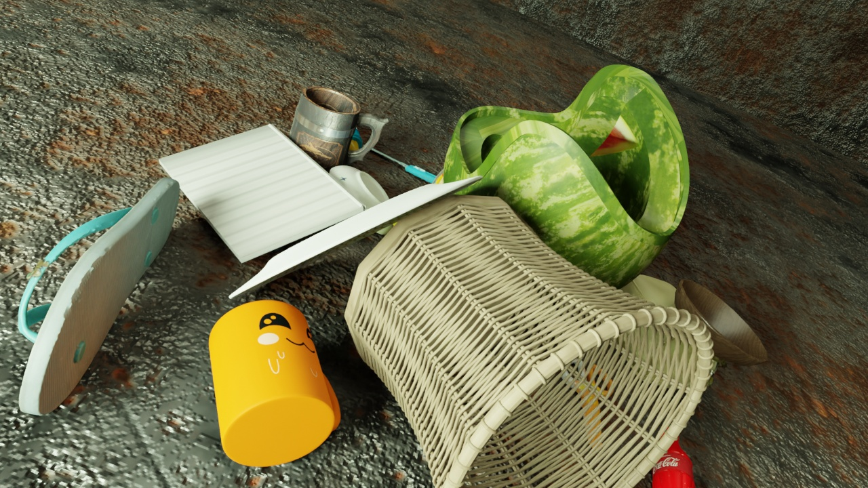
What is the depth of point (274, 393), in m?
0.438
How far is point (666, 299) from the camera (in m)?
0.698
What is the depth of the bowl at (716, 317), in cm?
67.1
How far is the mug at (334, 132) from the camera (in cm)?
79.7
